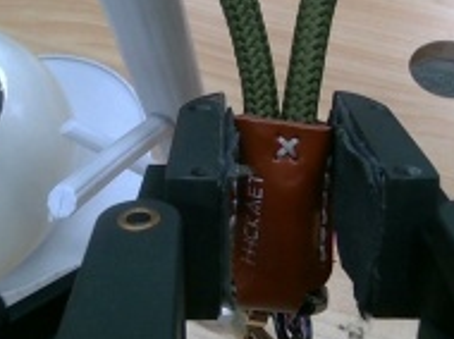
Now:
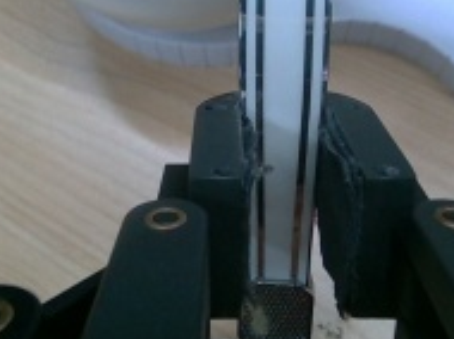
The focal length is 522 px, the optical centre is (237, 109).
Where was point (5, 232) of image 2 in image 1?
out of view
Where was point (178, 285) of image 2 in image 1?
on the gripper
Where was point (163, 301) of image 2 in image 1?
on the gripper
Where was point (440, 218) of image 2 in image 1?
on the gripper
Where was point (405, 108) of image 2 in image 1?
hidden
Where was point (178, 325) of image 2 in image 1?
on the gripper
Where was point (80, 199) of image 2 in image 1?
out of view
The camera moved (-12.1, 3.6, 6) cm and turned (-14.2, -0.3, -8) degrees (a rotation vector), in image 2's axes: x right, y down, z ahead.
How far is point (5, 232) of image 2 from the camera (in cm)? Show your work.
Same point in image 1: out of view, so can't triangulate
Depth: about 19.5 cm
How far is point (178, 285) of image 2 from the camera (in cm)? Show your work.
Same point in image 1: it moves with the camera, so can't triangulate
Depth: about 5.8 cm
